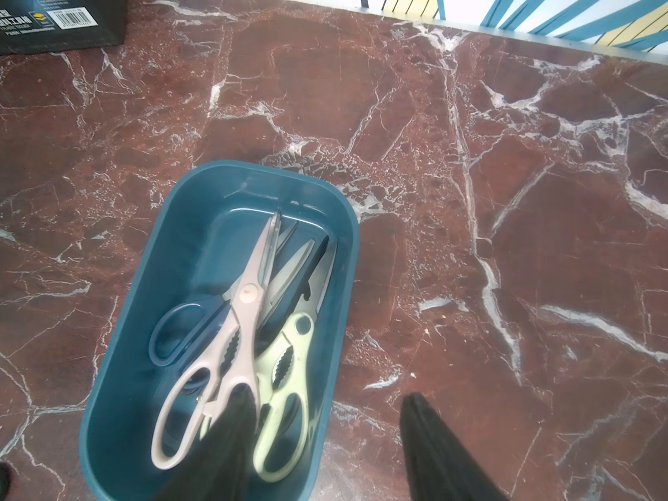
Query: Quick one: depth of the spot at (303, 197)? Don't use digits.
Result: two hundred sixty-four millimetres
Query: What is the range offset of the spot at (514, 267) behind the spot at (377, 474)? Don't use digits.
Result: fifty millimetres
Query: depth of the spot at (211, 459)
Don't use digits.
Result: sixty-five millimetres
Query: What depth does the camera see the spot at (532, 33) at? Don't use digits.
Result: three hundred ninety-nine millimetres
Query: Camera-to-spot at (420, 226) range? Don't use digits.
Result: three hundred four millimetres
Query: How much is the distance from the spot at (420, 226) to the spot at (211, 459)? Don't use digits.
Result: two hundred seventy-six millimetres
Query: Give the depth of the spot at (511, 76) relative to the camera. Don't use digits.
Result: three hundred fifty-eight millimetres
